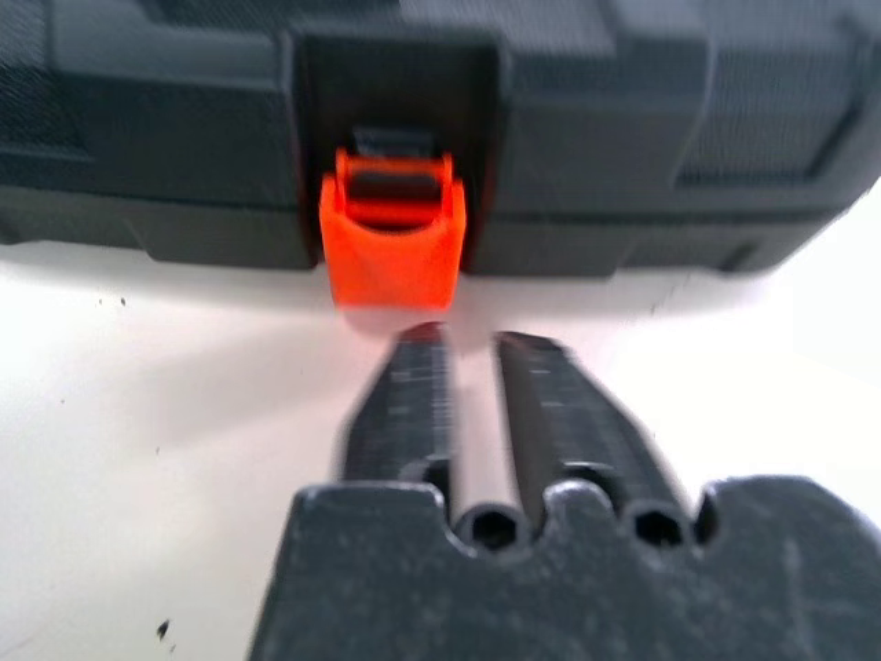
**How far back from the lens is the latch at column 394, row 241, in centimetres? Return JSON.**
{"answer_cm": 10.0}

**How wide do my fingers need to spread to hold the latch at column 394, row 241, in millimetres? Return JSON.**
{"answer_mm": 27}

